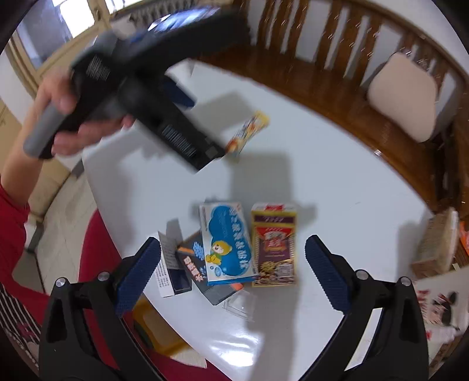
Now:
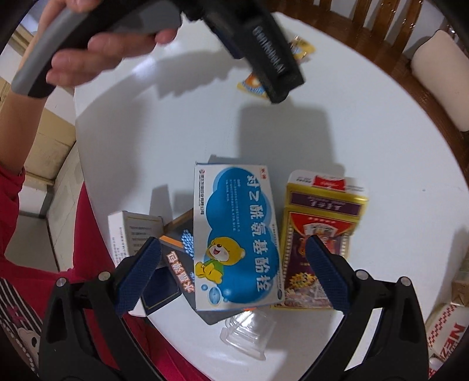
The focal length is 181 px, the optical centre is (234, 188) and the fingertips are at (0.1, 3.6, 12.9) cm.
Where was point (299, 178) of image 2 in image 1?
[257, 207]
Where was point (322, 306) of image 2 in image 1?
[285, 283]
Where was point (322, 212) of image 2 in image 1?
[273, 224]
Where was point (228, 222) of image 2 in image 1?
[221, 233]
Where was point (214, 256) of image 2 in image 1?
[215, 251]
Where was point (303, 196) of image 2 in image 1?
[260, 216]
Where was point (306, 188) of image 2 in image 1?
[261, 212]
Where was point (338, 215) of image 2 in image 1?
[283, 225]
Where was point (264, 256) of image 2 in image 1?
[243, 249]
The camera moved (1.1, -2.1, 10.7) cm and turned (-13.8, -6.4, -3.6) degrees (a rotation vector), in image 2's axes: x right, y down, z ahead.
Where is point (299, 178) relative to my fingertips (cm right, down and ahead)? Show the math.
Match in image 1: (257, 207)
Lens distortion: too large to triangulate
Depth: about 12.0 cm
Right of the camera: about 4.5 cm
Down from the camera: about -0.7 cm
Offset = (right, down, depth) - fingertips = (4.5, -0.7, 12.0) - (0.1, 3.6, 12.9) = (4.4, -4.3, -0.9) cm
Between the fingers? no
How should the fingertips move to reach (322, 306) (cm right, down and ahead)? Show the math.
Match in image 1: (285, 283)
Lens distortion: too large to triangulate
Depth: about 10.9 cm
Right of the camera: about 7.1 cm
Down from the camera: about 9.6 cm
Offset = (right, down, depth) - fingertips = (7.1, 9.6, 10.9) - (0.1, 3.6, 12.9) = (7.0, 6.0, -2.0) cm
Between the fingers? no
